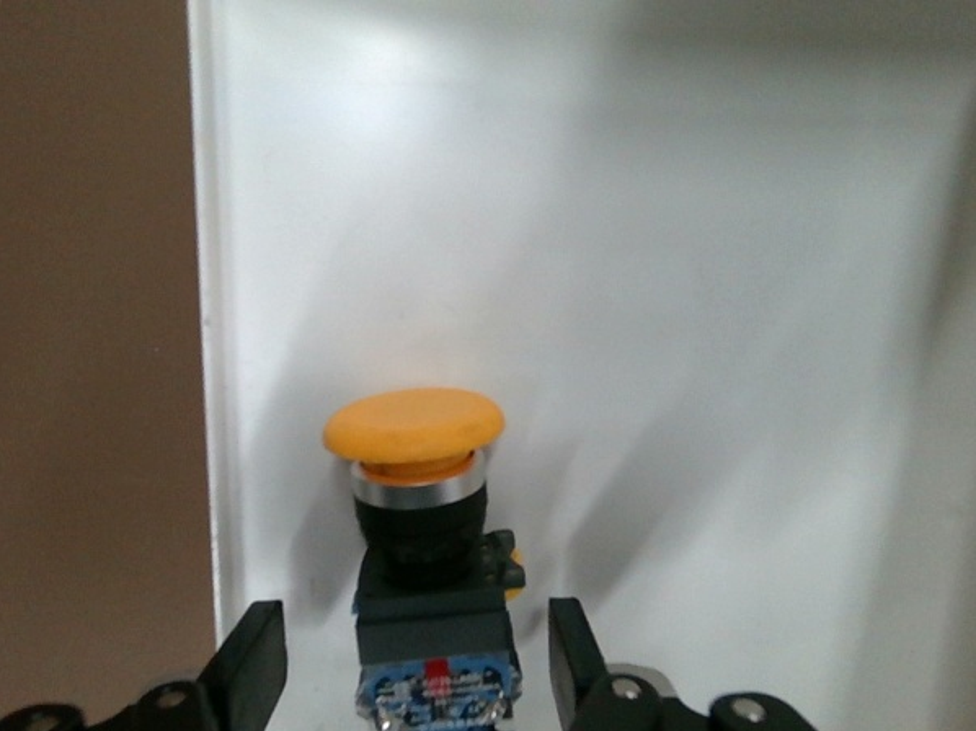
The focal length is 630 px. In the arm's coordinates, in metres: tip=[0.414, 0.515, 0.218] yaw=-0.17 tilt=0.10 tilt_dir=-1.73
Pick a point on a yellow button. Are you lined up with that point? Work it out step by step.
Yellow button: at (408, 433)
Where the gripper would land: (418, 595)
Gap right in the picture ≈ -0.002 m
Gap up in the picture ≈ 0.044 m
Picture right, in the arm's axes = (cos(yaw), sin(yaw)) = (cos(-0.17), sin(-0.17)) = (0.986, -0.169)
Picture up, in the arm's axes = (-sin(yaw), cos(yaw)) = (0.169, 0.986)
Move = gap right · picture right + gap up · picture up = -0.002 · (0.986, -0.169) + 0.044 · (0.169, 0.986) = (0.005, 0.044) m
Goal = tip + move = (0.414, 0.515) + (0.005, 0.044) = (0.419, 0.559) m
Distance to move = √(0.005² + 0.044²) = 0.044 m
Lined up (within 0.02 m)? 0.044 ≥ 0.02, so no
